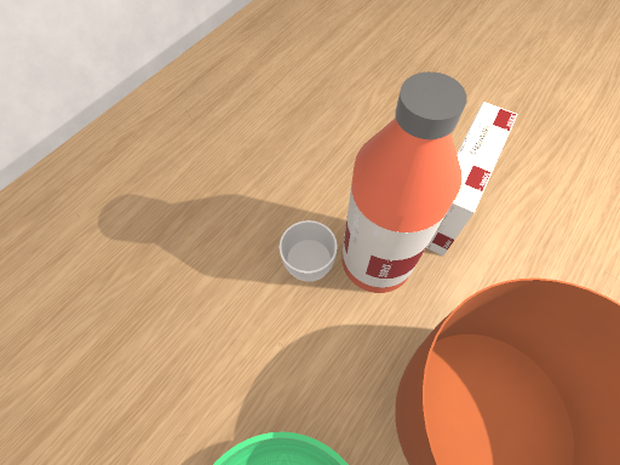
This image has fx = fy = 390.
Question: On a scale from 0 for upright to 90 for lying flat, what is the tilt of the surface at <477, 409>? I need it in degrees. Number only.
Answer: 90

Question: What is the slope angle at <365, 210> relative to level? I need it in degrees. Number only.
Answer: 90

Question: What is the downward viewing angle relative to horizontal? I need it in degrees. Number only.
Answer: 63

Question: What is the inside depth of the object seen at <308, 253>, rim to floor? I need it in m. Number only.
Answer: 0.028

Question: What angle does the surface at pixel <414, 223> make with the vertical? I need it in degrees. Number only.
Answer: 0

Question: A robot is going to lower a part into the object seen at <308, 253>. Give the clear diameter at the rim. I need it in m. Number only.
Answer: 0.044

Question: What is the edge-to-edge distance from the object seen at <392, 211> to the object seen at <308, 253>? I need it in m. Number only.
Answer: 0.006

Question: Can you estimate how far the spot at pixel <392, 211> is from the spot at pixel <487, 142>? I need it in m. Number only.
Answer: 0.142

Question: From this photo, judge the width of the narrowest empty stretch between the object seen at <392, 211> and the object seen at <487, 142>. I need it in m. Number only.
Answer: 0.006

